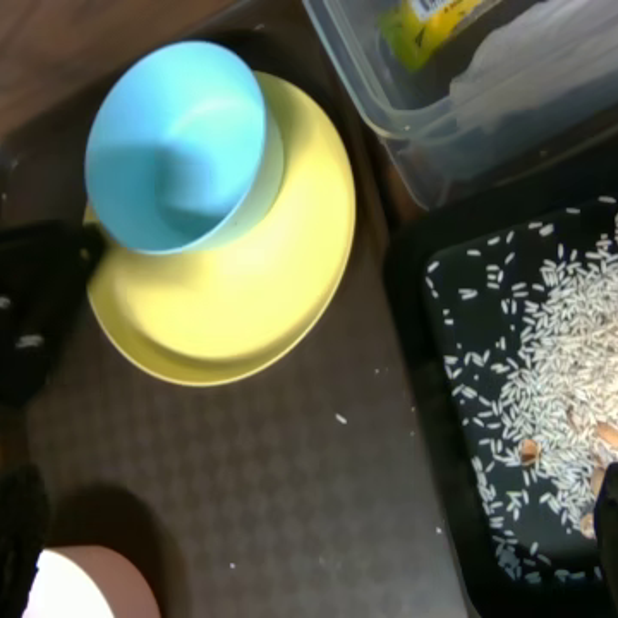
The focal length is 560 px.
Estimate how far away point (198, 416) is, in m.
0.332
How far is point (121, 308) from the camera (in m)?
0.354
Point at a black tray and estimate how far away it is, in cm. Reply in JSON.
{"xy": [606, 170], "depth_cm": 25.5}
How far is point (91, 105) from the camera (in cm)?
38.4
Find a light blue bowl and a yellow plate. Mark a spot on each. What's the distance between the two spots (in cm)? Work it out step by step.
Light blue bowl: at (184, 169), depth ~ 34.8 cm
Yellow plate: at (206, 311), depth ~ 33.2 cm
Offset across the image ~ 9.1 cm
Depth offset = 34.8 - 33.2 = 1.6 cm
Straight-line distance = sqrt(offset across the image**2 + depth offset**2) = sqrt(9.1**2 + 1.6**2) = 9.2 cm
